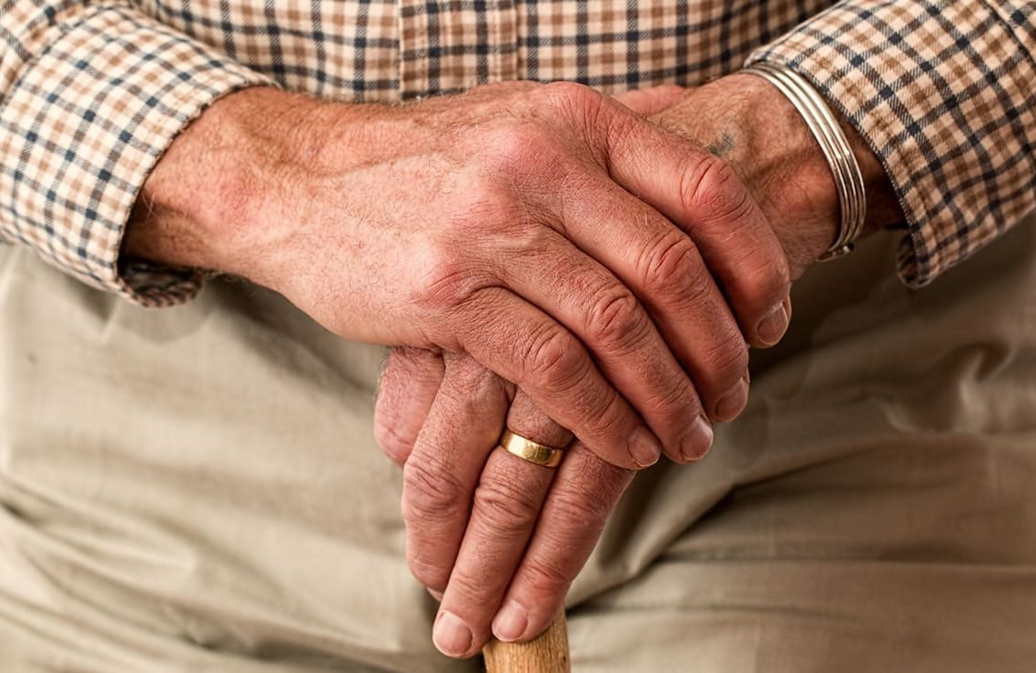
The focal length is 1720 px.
[INFO] the point at 35,385 vs the stacked metal bracelet located at 829,149 nearer camera: the stacked metal bracelet located at 829,149
[INFO] the stacked metal bracelet located at 829,149 / the gold wedding ring located at 531,450 distance: 14.9cm
[INFO] depth of the gold wedding ring: 58.3cm
[INFO] the point at 285,119 ↔ the point at 949,215 distance: 24.2cm
[INFO] range to the point at 251,514: 68.2cm
[INFO] point-to-point distance the point at 251,514–the point at 35,385: 10.4cm
